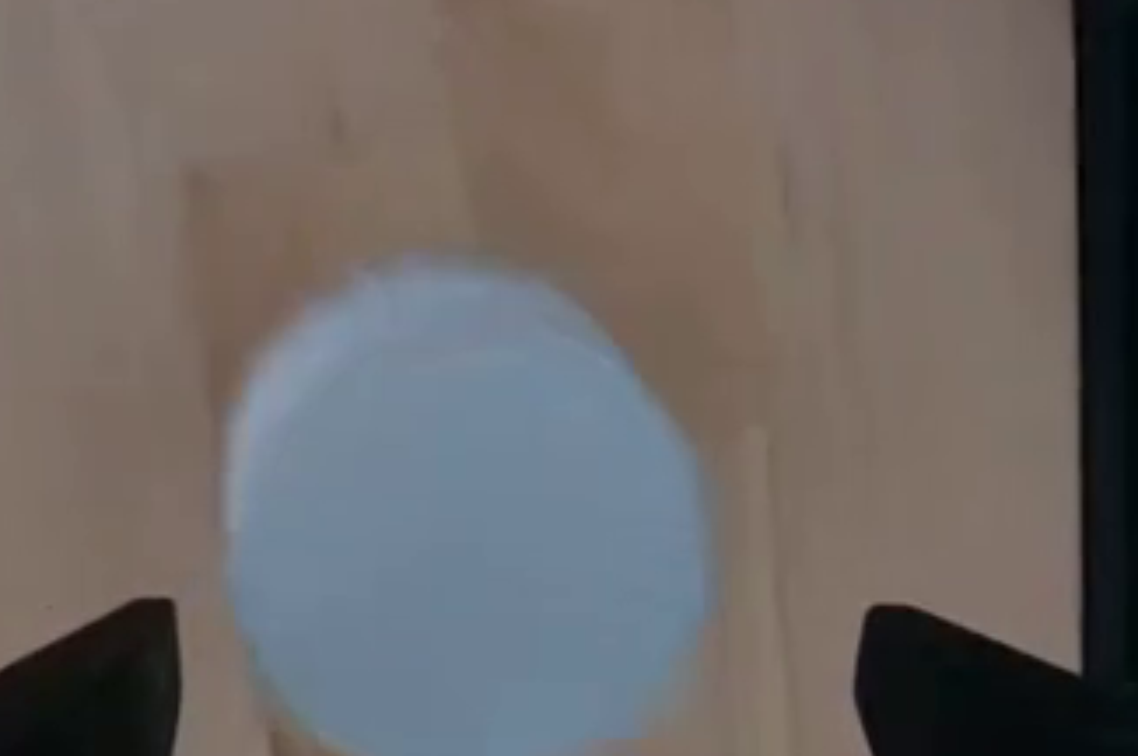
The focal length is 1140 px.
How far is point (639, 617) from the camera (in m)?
0.098
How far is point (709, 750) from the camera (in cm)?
20.4
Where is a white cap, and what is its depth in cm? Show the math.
Location: (456, 491)
Edge pixels: (229, 521), (705, 521)
Apparent size = 705 - 229 = 476 px
Physical size: about 4.1 cm
Distance from the camera = focal length * physical size / apparent size = 1140 * 4.1 / 476 = 9.8 cm
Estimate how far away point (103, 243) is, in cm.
17.9
